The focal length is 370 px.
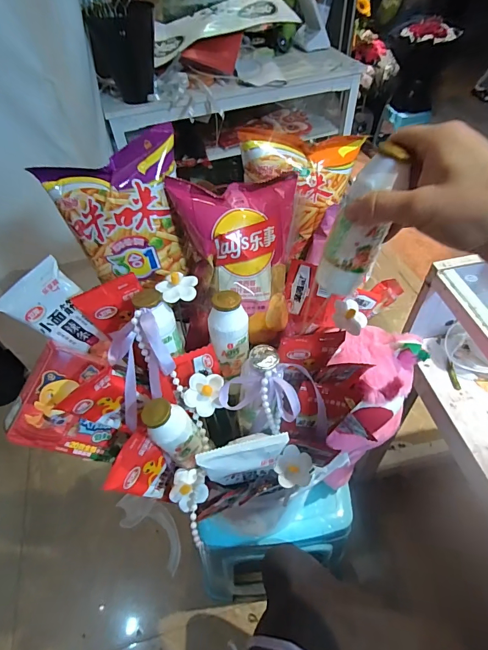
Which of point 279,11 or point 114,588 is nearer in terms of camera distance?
point 114,588

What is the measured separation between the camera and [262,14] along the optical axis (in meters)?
1.13

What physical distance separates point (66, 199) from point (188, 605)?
3.303 ft

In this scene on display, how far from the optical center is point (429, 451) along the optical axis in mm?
1066

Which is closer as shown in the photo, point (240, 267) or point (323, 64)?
point (240, 267)

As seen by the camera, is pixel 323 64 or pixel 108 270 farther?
pixel 323 64

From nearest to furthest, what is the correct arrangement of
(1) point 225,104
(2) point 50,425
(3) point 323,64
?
(2) point 50,425, (1) point 225,104, (3) point 323,64

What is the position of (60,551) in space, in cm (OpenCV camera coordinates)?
(-49.1, 60.7, 100.6)

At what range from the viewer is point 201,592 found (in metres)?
0.94

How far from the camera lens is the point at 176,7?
1358mm

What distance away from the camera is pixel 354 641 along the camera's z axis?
467 millimetres

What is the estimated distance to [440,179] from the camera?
21.6 centimetres

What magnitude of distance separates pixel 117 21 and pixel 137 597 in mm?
1405

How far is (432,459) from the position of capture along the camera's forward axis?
1.04 metres

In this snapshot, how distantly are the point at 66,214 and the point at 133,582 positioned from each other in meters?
0.97

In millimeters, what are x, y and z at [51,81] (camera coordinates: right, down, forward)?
(-382, -483, 733)

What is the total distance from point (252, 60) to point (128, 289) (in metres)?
1.11

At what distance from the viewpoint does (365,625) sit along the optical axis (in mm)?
480

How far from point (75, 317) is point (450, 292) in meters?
0.47

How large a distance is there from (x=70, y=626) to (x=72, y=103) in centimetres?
121.9

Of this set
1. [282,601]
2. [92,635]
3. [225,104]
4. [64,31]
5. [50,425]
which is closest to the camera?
[50,425]

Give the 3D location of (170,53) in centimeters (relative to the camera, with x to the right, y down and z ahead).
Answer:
(-21.4, -78.7, 107.2)

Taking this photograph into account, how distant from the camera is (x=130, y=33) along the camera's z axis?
90.2 centimetres
